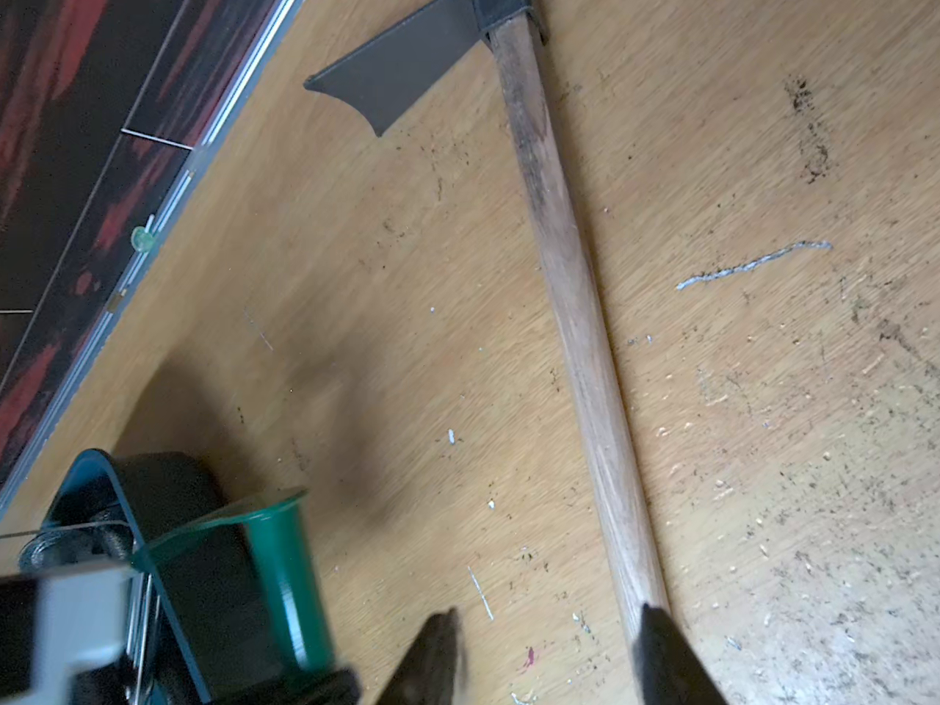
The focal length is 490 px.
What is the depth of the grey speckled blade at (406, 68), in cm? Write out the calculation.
True span ≈ 4.1 cm
Opposite edges: (383, 31), (422, 93)
Span in the image = √((422 - 383)² + (93 - 31)²) = 73 px
Distance from the camera = focal length × true span / span in the image = 490 × 4.1 / 73 = 27.5 cm
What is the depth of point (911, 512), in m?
0.194
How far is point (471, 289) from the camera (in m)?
0.291
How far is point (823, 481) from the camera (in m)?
0.208
